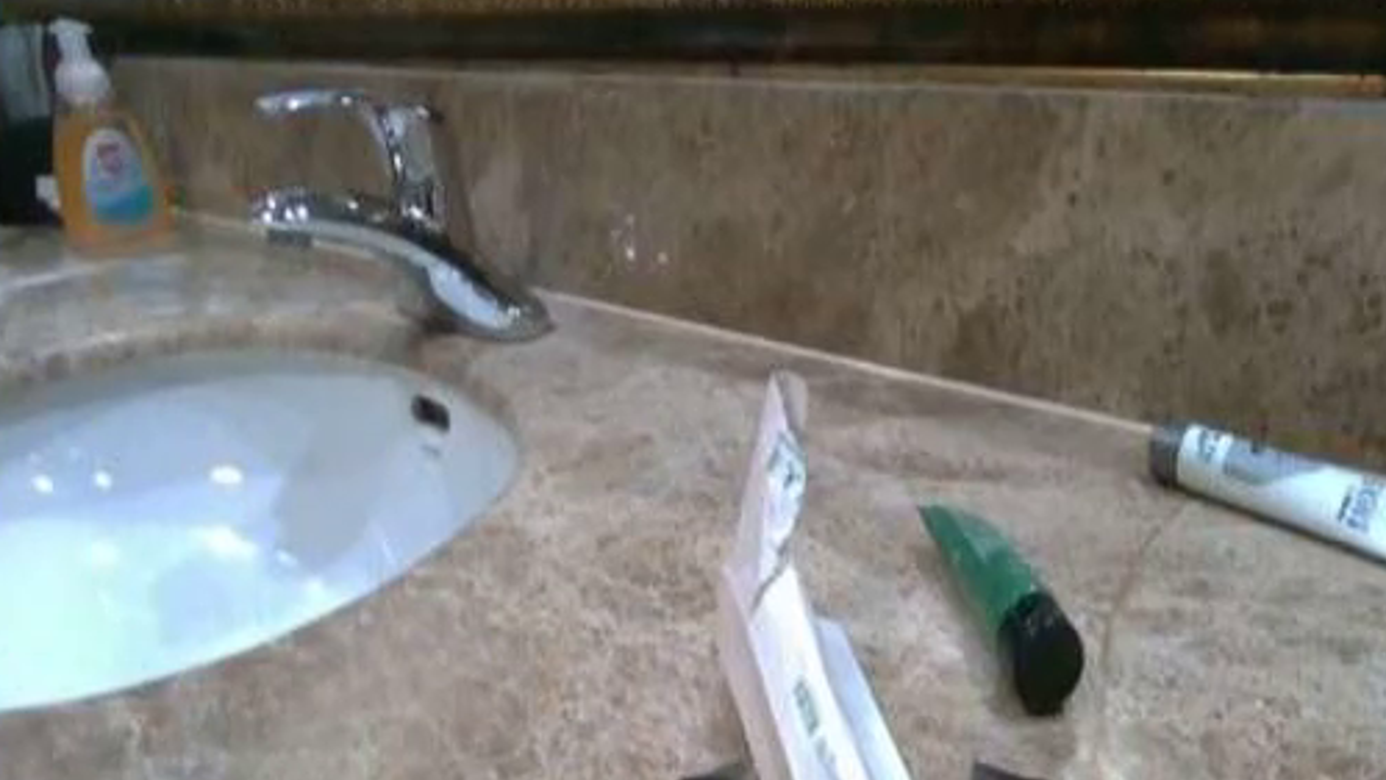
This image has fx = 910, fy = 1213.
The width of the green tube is 21 mm.
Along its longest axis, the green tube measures 76 mm.
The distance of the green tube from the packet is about 98 mm.
